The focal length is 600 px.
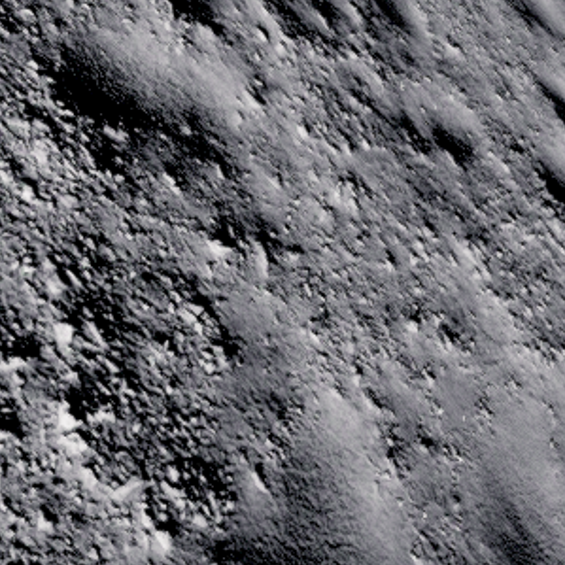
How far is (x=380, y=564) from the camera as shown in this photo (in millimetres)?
3006

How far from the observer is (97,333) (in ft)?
7.61

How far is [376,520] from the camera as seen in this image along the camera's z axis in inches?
120

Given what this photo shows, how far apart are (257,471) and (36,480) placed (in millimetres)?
948

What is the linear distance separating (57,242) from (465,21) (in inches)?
175

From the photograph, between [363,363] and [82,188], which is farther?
[363,363]

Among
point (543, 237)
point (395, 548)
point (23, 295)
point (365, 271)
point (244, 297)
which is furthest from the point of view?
point (543, 237)

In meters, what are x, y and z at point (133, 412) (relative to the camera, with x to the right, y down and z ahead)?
(-0.58, 0.48, 2.35)

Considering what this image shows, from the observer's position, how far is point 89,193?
244cm

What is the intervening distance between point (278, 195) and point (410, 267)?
1004 millimetres

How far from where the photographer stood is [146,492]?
2.31 metres

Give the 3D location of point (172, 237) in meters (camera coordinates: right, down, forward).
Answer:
(-0.50, -0.21, 2.68)

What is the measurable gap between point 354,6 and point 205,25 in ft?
5.09

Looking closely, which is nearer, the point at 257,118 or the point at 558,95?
the point at 257,118

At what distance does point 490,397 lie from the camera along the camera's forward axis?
3901 mm

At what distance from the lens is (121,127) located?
8.65ft

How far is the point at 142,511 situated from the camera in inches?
90.1

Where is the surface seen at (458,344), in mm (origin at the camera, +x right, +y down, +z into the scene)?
(956, 306, 3859)

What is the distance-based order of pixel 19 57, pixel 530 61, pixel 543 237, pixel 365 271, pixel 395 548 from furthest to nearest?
1. pixel 530 61
2. pixel 543 237
3. pixel 365 271
4. pixel 395 548
5. pixel 19 57

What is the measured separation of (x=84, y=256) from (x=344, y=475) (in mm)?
1533

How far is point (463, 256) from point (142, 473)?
8.64ft

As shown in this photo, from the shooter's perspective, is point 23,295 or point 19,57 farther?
point 19,57

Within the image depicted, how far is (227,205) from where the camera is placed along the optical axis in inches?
116
